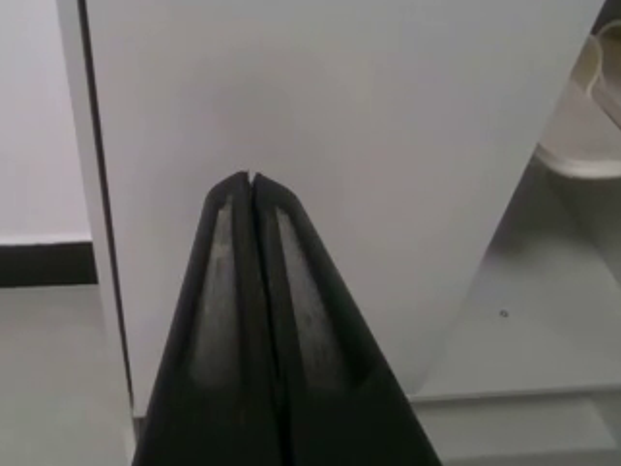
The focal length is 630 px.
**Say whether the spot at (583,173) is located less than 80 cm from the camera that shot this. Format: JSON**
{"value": true}

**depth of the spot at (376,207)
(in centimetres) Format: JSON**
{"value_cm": 37.6}

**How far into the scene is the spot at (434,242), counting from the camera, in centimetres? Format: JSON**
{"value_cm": 41.3}

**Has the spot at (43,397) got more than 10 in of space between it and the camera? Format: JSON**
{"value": true}

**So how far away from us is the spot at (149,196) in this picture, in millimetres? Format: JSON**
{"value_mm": 326}

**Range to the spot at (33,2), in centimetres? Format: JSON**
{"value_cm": 51.2}

